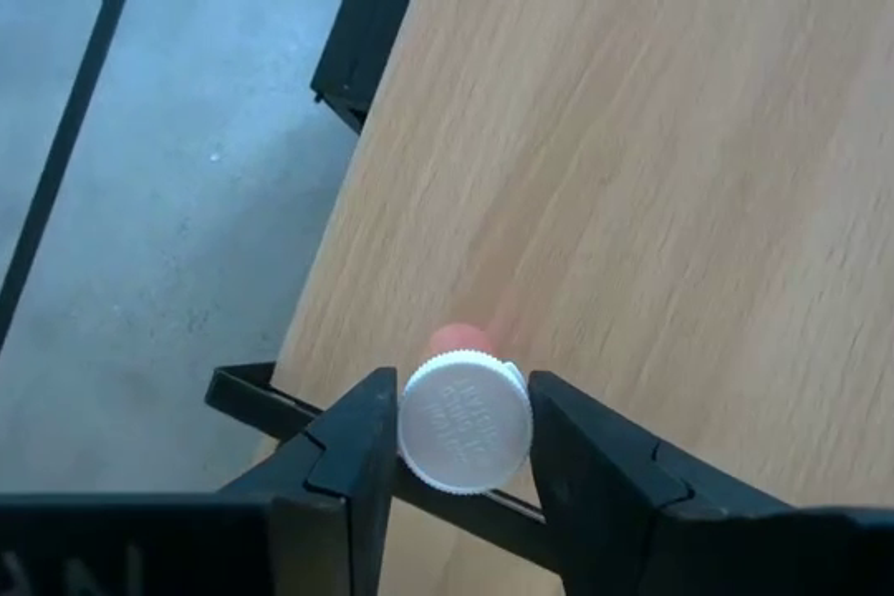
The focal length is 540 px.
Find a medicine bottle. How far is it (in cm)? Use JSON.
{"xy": [462, 338], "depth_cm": 16.4}
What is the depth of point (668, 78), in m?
0.16
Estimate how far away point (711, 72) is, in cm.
15.6
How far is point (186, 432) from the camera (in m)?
1.25
